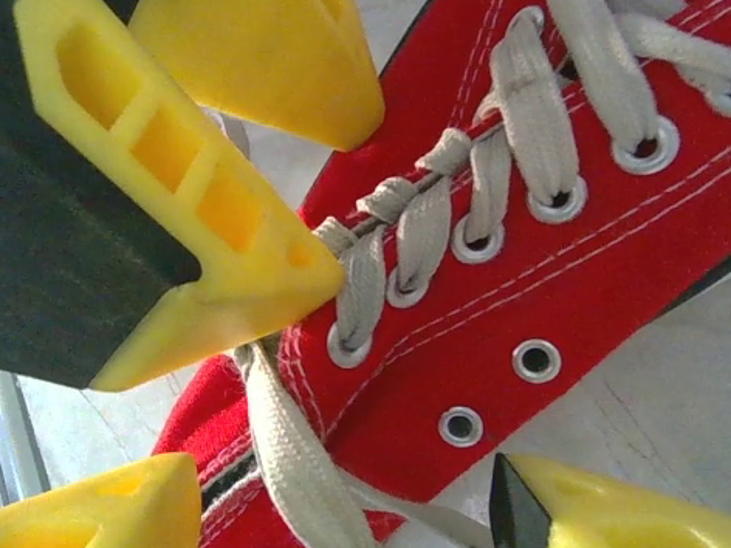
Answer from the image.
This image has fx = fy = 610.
What is the depth value of pixel [556, 327], in cm? A rough figure will do.
Around 11 centimetres.
What is the depth value of pixel [401, 232], in cm? A rough figure will do.
Around 10 centimetres.
What is the depth value of pixel [175, 106], in cm? A rough figure will do.
Around 8 centimetres.
What is the depth value of pixel [16, 533], in cm? A rough figure will do.
Around 7 centimetres.
